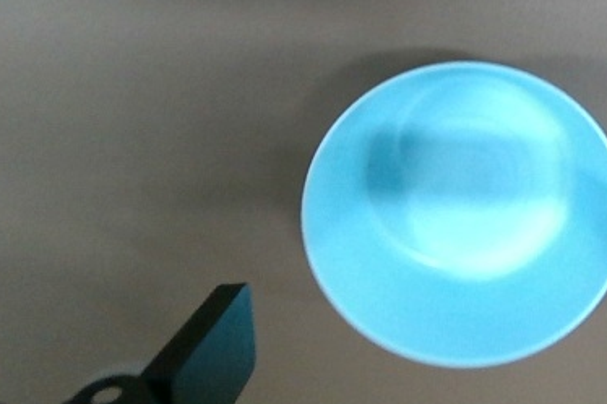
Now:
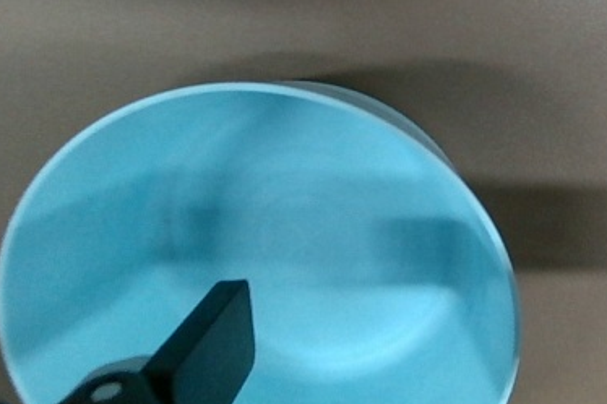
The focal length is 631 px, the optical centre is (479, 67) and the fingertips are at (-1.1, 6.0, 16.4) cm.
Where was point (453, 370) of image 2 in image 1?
[575, 256]
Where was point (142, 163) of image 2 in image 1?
[383, 117]
